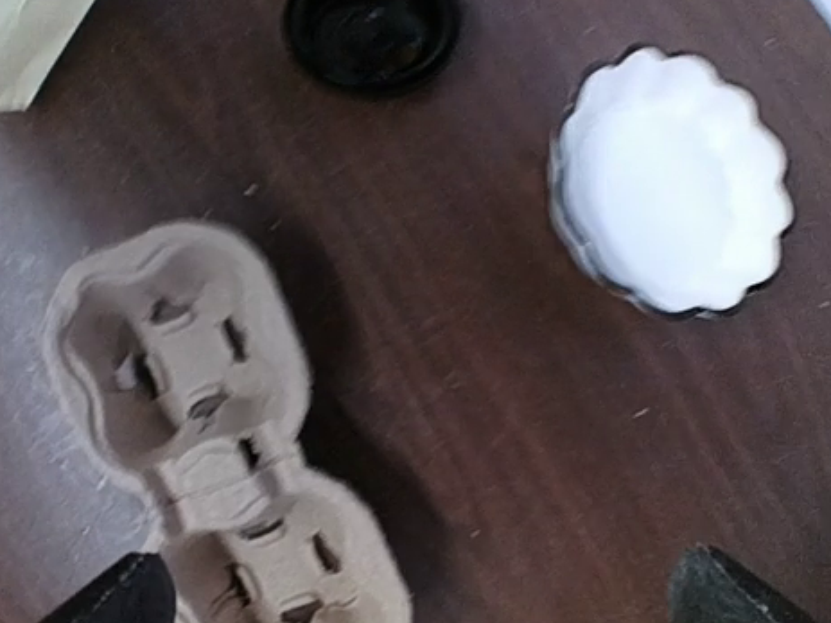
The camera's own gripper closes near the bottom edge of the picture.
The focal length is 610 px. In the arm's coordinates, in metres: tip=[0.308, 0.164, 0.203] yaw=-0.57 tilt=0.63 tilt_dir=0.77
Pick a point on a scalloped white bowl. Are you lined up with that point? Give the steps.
Scalloped white bowl: at (670, 207)
Spot straight below the gripper: (359, 465)
Error right in the picture ≈ 0.165 m
Error up in the picture ≈ 0.126 m
Picture right, in the arm's axes = (cos(yaw), sin(yaw)) = (cos(-0.57), sin(-0.57)) = (0.842, -0.540)
Picture up, in the arm's axes = (-sin(yaw), cos(yaw)) = (0.540, 0.842)
Move = error right × picture right + error up × picture up = 0.165 × (0.842, -0.540) + 0.126 × (0.540, 0.842) = (0.207, 0.017) m
New position = tip + move = (0.308, 0.164) + (0.207, 0.017) = (0.515, 0.181) m
Length of the move = √(0.207² + 0.017²) = 0.208 m
Lined up (within 0.02 m)? 0.208 ≥ 0.02, so no
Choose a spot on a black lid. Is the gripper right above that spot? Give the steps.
Black lid: at (372, 24)
Spot straight below the gripper: (359, 465)
Error right in the picture ≈ 0.006 m
Error up in the picture ≈ 0.222 m
Picture right, in the arm's axes = (cos(yaw), sin(yaw)) = (cos(-0.57), sin(-0.57)) = (0.842, -0.540)
Picture up, in the arm's axes = (-sin(yaw), cos(yaw)) = (0.540, 0.842)
Move = error right × picture right + error up × picture up = 0.006 × (0.842, -0.540) + 0.222 × (0.540, 0.842) = (0.125, 0.184) m
New position = tip + move = (0.308, 0.164) + (0.125, 0.184) = (0.433, 0.348) m
Length of the move = √(0.125² + 0.184²) = 0.222 m
Lined up (within 0.02 m)? 0.222 ≥ 0.02, so no
